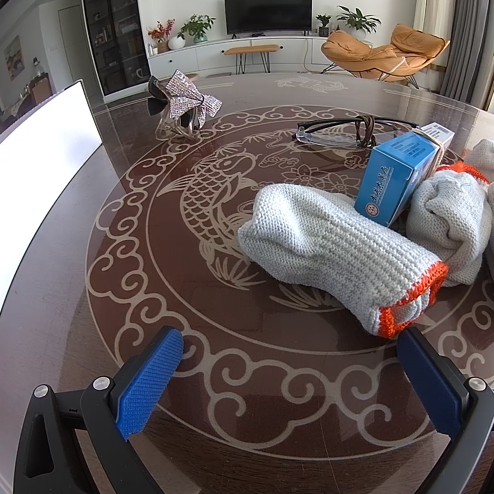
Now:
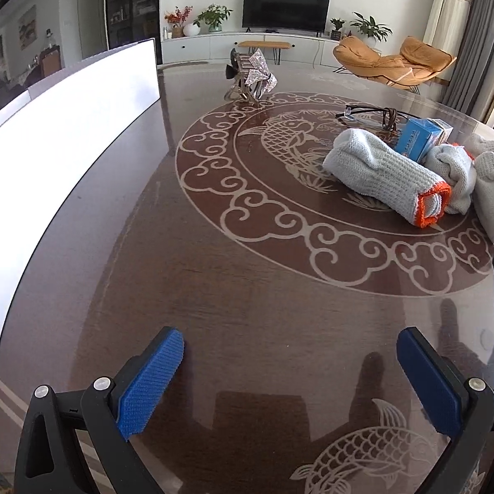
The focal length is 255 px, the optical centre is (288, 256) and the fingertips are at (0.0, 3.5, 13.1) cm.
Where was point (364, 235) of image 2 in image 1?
[292, 364]
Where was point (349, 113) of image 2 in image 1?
[303, 135]
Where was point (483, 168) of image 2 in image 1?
out of view
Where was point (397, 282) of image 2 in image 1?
[336, 437]
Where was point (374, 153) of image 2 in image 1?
[308, 227]
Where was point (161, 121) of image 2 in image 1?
[104, 172]
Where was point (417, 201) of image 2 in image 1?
[379, 315]
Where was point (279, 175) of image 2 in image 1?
[188, 263]
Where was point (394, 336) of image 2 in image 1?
out of view
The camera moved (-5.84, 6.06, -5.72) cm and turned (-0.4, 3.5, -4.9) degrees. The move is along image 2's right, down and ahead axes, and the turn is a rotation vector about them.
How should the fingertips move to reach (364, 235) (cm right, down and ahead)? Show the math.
Match in image 1: (292, 364)
Lens distortion: small
Corrected for the turn = (292, 364) rotated by (0.4, -3.5, 4.9) degrees = (267, 361)
Parallax in y = 361 - 235 = 126 px
Pixels from centre = 361 - 256 = 105 px
Depth = (focal length * move down - pixels from centre * move ahead) / parallax = (255 * 6.06 - 105 * (-5.72)) / 126 = (1545.3 - (-600.6)) / 126 = 2145.9 / 126 = 17.0 cm
Right of the camera ~ 5.3 cm
Down from the camera ~ -1.4 cm
Offset = (right, down, depth) - fingertips = (5.3, -1.4, 17.0) - (0.0, 3.5, 13.1) = (5.3, -4.9, 3.9) cm
Between the fingers? no
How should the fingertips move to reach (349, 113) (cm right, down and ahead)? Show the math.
Match in image 1: (303, 135)
Lens distortion: too large to triangulate
Depth by eye ~ 24.3 cm
Right of the camera ~ 6.7 cm
Down from the camera ~ -15.6 cm
Offset = (right, down, depth) - fingertips = (6.7, -15.6, 24.3) - (0.0, 3.5, 13.1) = (6.7, -19.1, 11.2) cm
Between the fingers? no
